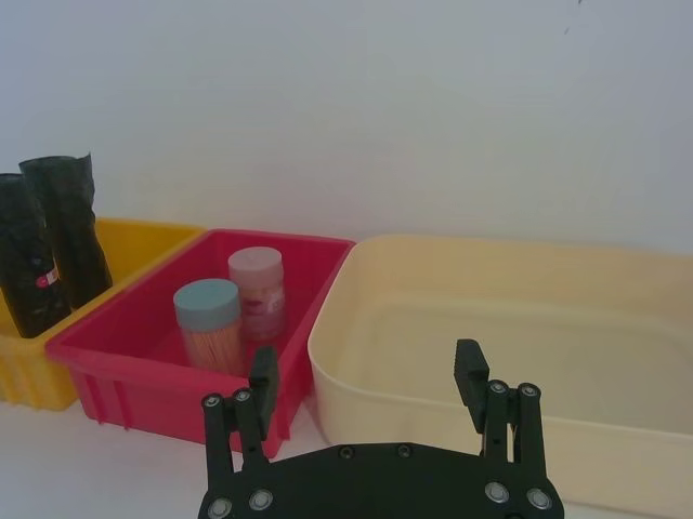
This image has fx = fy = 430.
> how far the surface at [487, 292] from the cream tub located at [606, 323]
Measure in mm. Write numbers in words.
one hundred twenty-one millimetres
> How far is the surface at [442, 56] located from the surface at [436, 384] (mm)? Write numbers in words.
three hundred thirteen millimetres
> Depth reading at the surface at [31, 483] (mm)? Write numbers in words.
two hundred seventy-eight millimetres
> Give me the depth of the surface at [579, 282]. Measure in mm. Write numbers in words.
four hundred forty-four millimetres
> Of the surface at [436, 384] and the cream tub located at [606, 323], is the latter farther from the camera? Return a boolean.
true
